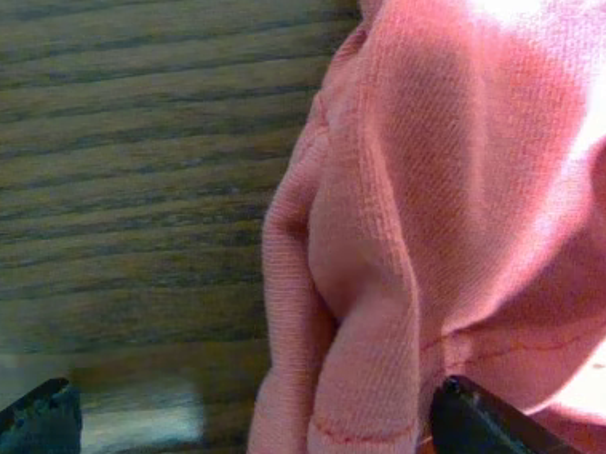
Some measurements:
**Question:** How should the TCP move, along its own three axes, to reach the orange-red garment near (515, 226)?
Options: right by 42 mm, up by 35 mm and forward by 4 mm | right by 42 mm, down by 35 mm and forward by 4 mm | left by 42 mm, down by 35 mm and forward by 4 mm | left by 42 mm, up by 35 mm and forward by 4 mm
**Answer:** right by 42 mm, up by 35 mm and forward by 4 mm

